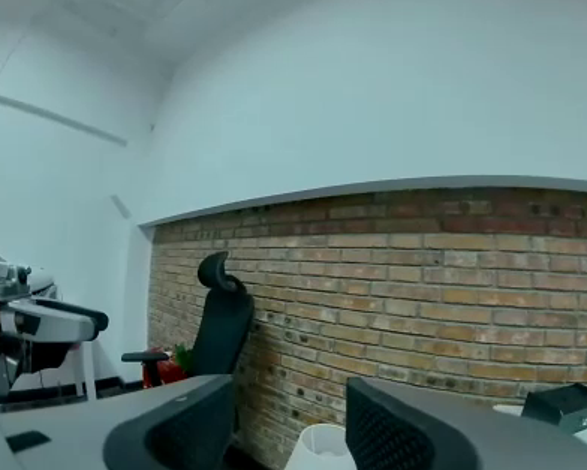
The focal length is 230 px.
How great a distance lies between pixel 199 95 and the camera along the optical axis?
5.142 ft

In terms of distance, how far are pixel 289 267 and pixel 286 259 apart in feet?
0.125

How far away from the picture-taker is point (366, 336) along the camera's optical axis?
0.753m

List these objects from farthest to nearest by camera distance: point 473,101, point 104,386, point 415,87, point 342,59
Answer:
1. point 104,386
2. point 342,59
3. point 415,87
4. point 473,101

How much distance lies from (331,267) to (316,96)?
73.7 centimetres

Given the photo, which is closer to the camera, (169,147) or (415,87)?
(415,87)

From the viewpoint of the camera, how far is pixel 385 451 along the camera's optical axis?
2.17 inches

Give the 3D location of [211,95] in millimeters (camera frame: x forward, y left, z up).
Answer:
(1451, 560, 992)

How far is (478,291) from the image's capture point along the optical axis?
596mm

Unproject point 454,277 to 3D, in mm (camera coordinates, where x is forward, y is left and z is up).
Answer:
(646, -529, -126)

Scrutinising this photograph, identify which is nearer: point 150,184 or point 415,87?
point 415,87

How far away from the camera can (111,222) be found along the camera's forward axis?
5.187 feet

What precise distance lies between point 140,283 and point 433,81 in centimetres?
225.9

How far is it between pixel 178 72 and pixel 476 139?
267.2cm

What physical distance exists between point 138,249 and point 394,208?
6.321ft

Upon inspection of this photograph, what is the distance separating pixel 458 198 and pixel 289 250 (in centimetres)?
69.9

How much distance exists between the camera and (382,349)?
0.710 metres

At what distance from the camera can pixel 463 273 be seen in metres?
0.635

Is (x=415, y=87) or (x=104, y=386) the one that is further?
(x=104, y=386)

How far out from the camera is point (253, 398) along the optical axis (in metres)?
0.941

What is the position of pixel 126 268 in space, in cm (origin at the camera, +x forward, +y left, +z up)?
(162.2, 138.3, -24.3)

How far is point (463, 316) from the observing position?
0.602 meters

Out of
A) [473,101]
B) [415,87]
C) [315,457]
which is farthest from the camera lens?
[415,87]
